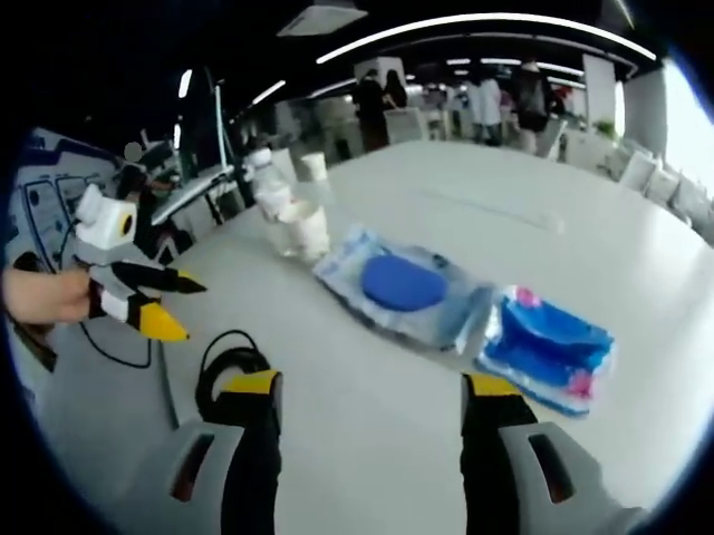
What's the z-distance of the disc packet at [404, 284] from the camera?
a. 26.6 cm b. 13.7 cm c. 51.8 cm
a.
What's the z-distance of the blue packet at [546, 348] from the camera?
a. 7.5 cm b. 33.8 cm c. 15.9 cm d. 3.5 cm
c.
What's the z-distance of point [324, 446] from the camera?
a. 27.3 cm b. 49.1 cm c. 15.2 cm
c.
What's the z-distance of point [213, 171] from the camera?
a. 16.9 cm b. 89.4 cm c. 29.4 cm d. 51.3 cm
d.
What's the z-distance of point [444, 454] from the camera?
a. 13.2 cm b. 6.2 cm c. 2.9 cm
a.
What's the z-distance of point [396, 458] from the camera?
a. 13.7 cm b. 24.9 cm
a.
